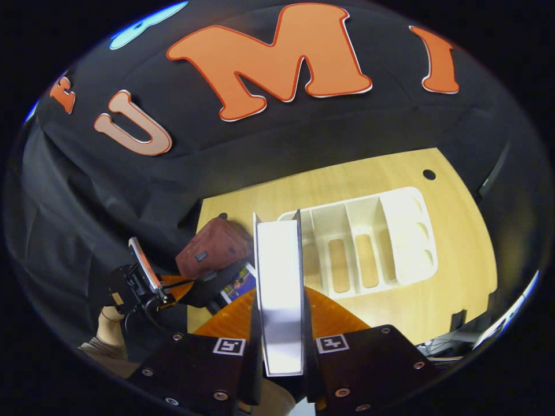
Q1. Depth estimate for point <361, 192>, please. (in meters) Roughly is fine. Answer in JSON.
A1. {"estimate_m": 0.62}

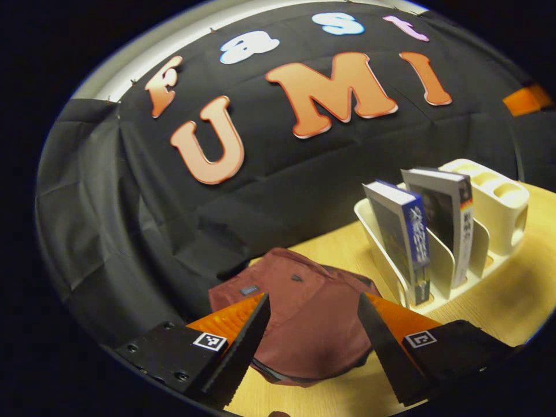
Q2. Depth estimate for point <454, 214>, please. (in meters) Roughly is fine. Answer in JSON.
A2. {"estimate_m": 0.18}

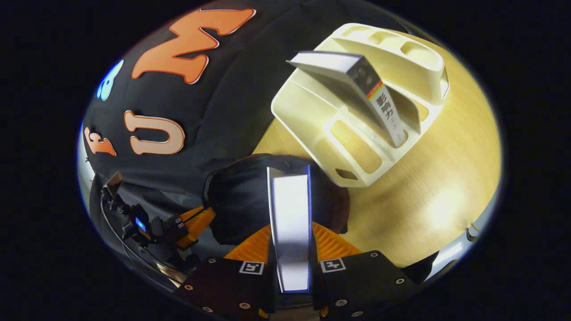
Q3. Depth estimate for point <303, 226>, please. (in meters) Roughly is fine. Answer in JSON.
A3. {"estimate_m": 0.11}

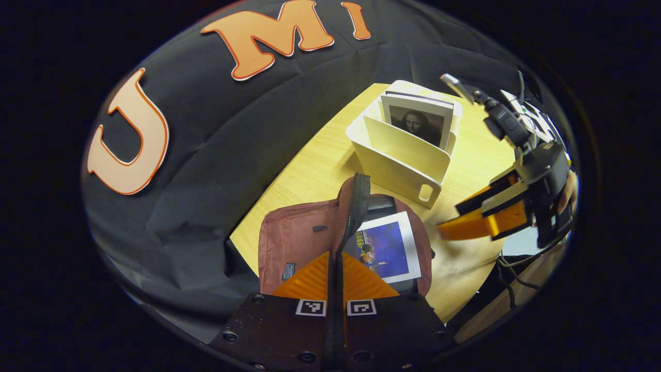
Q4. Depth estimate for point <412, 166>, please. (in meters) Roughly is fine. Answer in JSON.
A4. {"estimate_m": 0.40}

